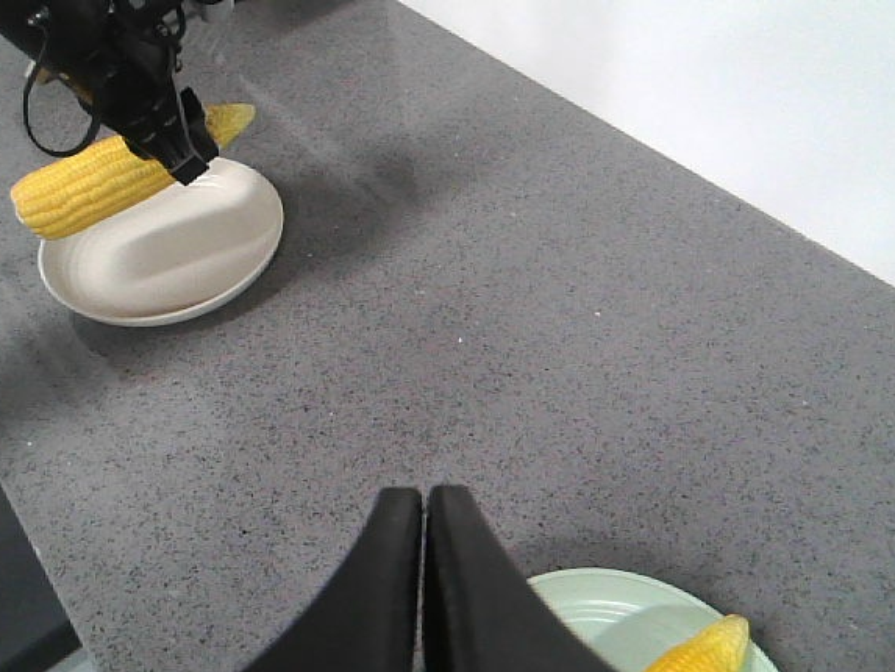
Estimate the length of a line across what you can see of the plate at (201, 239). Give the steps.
True size ≈ 17.9 cm
Edges: (66, 304), (280, 202)
Apparent size = √((280 − 66)² + (304 − 202)²) = 237 px
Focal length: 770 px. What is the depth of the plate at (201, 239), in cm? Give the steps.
Depth = focal length × true size ÷ apparent size = 770 × 17.9 ÷ 237 = 58.2 cm
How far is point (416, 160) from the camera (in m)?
0.697
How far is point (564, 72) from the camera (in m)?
0.732
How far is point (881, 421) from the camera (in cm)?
50.5
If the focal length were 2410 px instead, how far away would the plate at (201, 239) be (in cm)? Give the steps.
Depth = focal length × true size ÷ apparent size = 2410 × 17.9 ÷ 237 = 182.0 cm
